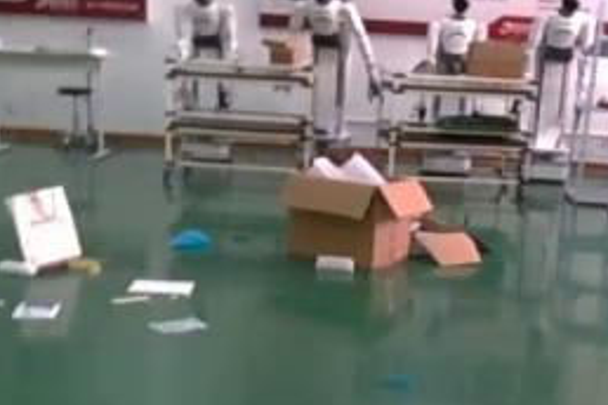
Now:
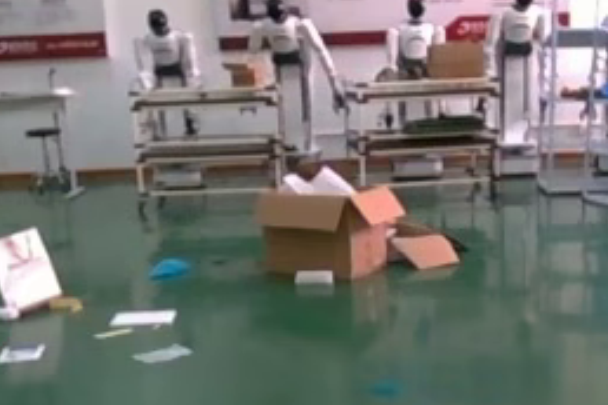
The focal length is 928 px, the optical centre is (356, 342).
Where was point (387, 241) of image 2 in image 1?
[411, 234]
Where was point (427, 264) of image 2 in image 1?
[449, 262]
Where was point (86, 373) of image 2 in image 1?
[99, 336]
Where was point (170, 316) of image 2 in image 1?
[188, 288]
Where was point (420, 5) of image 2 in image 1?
[465, 1]
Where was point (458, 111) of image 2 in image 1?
[492, 111]
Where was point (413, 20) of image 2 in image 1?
[456, 14]
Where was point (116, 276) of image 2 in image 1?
[135, 242]
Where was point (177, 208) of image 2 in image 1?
[202, 180]
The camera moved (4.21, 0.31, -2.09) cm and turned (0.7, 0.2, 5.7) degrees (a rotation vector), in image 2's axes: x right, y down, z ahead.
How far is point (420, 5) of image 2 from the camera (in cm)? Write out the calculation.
Same point in image 1: (465, 1)
Lens distortion: small
With the camera's turn undone = (465, 1) rotated by (-0.7, -0.2, -5.7) degrees = (428, 5)
Disparity in x = 428 − 420 = 8 px, too small to triangulate
Estimated depth ≈ 611.2 cm
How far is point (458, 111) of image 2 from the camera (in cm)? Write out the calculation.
Same point in image 1: (492, 111)
Lens distortion: small
With the camera's turn undone = (492, 111) rotated by (-0.7, -0.2, -5.7) degrees = (465, 111)
Disparity in x = 465 − 458 = 7 px, too small to triangulate
Estimated depth ≈ 628.9 cm
